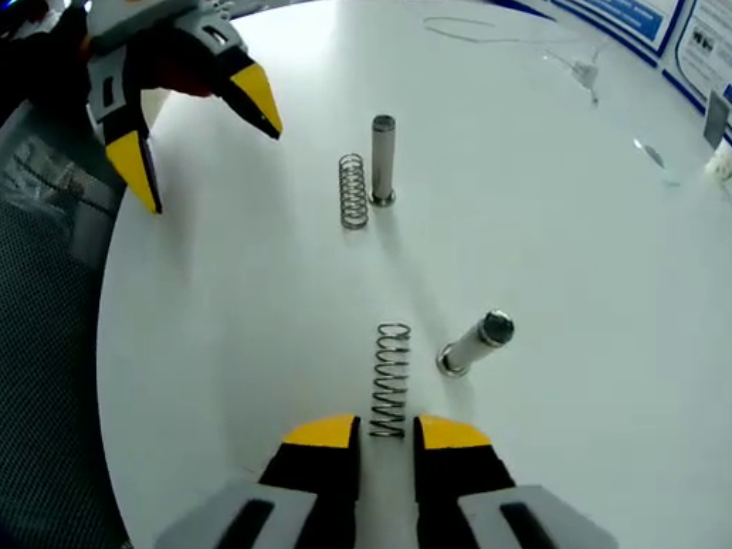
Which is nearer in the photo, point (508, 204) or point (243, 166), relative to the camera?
point (508, 204)

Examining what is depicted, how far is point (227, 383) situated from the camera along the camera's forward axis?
0.438 feet

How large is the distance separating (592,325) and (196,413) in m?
0.228

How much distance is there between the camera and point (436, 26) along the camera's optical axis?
1.197ft

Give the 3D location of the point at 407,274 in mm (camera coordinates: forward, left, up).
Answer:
(158, -22, 0)

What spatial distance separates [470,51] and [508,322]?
402 mm

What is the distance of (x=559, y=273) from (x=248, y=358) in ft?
0.603

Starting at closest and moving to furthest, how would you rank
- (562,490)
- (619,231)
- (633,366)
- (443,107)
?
(562,490)
(633,366)
(619,231)
(443,107)

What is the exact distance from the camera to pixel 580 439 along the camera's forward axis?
0.364 feet

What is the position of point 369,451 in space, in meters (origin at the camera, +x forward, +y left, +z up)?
(0.119, 0.000, -0.080)

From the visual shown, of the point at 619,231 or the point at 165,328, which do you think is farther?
the point at 619,231

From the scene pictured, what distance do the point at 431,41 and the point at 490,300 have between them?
383 millimetres

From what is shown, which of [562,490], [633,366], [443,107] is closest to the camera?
[562,490]

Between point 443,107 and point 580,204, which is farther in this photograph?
point 443,107

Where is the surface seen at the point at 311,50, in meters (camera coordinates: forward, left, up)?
(0.306, 0.077, 0.292)

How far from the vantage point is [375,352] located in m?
0.140

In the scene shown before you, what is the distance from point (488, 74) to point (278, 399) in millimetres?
377

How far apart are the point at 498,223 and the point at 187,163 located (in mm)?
247

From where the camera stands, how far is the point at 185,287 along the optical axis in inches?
6.23

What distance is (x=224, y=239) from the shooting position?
17.2 centimetres

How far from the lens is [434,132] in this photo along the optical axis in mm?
213

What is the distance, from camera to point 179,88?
162 millimetres

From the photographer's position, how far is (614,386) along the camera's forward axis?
12.1cm
